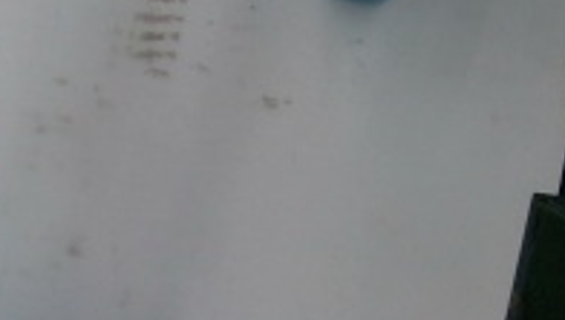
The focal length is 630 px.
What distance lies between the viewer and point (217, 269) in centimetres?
35.9

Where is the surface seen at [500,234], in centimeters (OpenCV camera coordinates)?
(11.6, 4.2, 37.1)

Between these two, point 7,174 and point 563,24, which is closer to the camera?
point 7,174

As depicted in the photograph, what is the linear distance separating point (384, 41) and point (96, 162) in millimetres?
180

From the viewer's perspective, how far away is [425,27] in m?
0.38

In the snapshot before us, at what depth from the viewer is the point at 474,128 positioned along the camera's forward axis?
14.79 inches

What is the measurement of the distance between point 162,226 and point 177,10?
128mm

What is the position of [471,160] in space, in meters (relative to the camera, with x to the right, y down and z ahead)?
(0.101, 0.001, 0.374)

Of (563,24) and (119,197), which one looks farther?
(563,24)

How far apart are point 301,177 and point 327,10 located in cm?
9.8

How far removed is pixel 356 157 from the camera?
370mm

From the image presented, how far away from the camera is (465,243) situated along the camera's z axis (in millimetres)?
369

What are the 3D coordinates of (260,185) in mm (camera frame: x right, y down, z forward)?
(-14, 15, 365)

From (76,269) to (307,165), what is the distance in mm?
148

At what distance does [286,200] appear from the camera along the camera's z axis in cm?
36.5

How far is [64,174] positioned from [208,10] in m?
0.13

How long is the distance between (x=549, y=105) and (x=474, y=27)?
5.9 cm

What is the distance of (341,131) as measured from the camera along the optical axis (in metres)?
0.37

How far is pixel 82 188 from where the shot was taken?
35.8cm

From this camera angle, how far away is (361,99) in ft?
1.23
